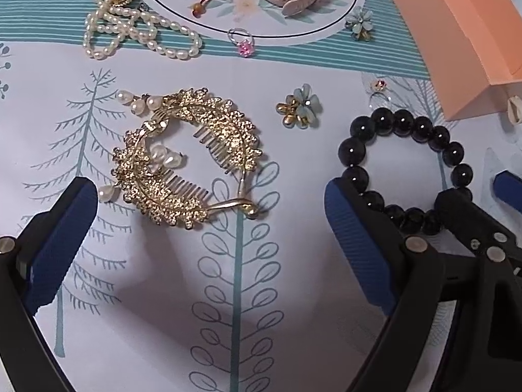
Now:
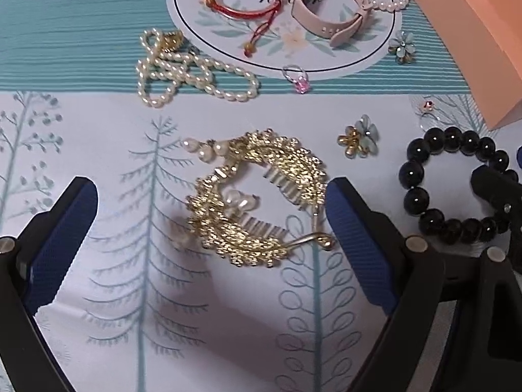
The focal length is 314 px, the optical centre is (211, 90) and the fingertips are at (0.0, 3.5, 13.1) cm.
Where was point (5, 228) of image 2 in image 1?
out of view
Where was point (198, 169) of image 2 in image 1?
[130, 123]
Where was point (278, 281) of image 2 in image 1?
[198, 245]
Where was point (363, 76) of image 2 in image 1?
[313, 47]
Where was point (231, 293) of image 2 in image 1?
[149, 252]
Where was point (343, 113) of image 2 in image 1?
[285, 82]
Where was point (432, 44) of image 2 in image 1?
[395, 26]
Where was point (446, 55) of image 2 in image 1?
[407, 38]
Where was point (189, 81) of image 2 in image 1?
[132, 35]
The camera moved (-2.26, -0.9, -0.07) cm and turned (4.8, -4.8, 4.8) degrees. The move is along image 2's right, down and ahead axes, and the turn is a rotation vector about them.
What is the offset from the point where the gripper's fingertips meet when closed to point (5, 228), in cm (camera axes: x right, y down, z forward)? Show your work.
In image 1: out of view, so can't triangulate
Depth by eye ≈ 15.9 cm
Right of the camera ≈ -13.5 cm
Down from the camera ≈ 9.0 cm
Offset = (right, down, depth) − fingertips = (-13.5, 9.0, 15.9) − (0.0, 3.5, 13.1) = (-13.5, 5.5, 2.8) cm
Between the fingers? no
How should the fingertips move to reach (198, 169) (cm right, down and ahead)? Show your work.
In image 1: (130, 123)
Lens distortion: too large to triangulate
Depth by eye ≈ 17.9 cm
Right of the camera = (x − centre x) × depth ÷ focal length = (198 − 211) × 17.9 ÷ 314 = -0.7 cm
Down from the camera = (y − centre y) × depth ÷ focal length = (169 − 90) × 17.9 ÷ 314 = 4.5 cm
Offset = (right, down, depth) − fingertips = (-0.7, 4.5, 17.9) − (0.0, 3.5, 13.1) = (-0.7, 1.0, 4.8) cm
Between the fingers? no
